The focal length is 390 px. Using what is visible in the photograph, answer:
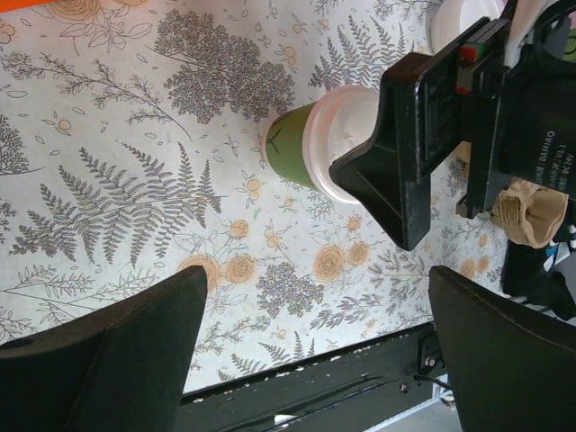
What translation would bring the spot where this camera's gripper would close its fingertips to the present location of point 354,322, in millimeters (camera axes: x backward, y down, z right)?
(-318, 110, 69)

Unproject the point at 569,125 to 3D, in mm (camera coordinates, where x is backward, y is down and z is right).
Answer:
(-146, -37, 114)

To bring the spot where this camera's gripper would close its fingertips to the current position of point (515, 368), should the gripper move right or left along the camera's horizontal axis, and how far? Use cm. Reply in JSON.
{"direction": "right", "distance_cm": 3.7}

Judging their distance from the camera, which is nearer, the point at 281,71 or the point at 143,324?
the point at 143,324

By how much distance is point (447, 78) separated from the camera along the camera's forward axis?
151 millimetres

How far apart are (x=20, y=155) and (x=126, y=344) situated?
259 mm

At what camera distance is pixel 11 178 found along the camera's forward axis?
0.289 metres

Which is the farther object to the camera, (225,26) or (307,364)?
(307,364)

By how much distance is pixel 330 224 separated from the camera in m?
0.428

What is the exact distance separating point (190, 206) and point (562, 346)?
31.8 cm

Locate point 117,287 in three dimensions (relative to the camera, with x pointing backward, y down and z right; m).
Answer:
(-0.332, 0.059, -0.140)

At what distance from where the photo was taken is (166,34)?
32.2 cm

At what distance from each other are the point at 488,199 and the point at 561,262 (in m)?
0.699

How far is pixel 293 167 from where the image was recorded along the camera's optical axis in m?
0.331

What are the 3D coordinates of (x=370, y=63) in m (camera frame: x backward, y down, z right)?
(-0.421, -0.169, 0.092)

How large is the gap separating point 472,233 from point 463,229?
2.4 centimetres

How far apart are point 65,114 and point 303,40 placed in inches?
8.61

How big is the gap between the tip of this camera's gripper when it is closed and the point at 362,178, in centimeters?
9.2

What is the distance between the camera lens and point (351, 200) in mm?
293

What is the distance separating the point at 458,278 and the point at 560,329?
0.140 feet

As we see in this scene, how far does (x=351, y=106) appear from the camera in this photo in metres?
0.273

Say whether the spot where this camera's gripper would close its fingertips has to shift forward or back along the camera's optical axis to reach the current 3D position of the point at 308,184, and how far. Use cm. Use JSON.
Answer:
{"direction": "forward", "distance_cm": 18.5}

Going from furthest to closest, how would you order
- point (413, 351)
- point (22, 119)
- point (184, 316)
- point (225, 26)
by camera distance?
point (413, 351) → point (225, 26) → point (22, 119) → point (184, 316)

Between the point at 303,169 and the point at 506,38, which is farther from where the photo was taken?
the point at 303,169

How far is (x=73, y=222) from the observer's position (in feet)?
1.018

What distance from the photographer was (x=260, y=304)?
0.400 meters

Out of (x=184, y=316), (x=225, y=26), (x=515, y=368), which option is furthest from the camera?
(x=225, y=26)
